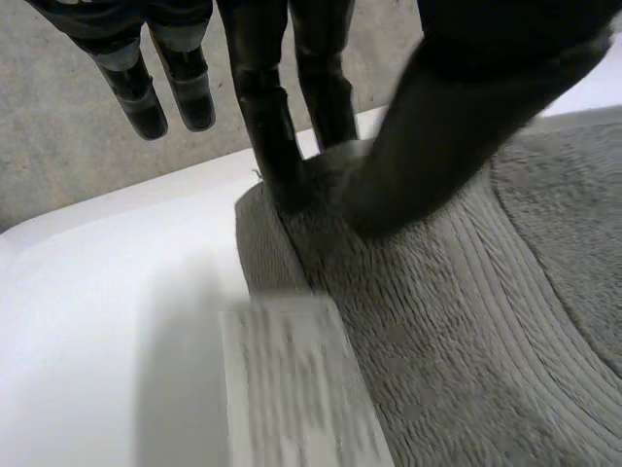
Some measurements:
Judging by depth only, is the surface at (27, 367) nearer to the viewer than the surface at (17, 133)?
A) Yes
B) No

A

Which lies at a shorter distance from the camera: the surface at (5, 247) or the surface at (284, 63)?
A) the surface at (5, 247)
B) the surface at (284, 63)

A

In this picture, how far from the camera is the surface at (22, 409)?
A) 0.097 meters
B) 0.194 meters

B

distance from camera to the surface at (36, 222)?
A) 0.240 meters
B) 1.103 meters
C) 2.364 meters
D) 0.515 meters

D

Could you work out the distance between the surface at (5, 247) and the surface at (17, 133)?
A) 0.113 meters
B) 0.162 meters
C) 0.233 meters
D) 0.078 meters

B

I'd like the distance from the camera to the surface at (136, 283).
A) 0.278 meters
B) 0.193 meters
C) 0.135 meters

A

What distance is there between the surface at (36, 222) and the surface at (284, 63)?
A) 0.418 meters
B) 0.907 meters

A

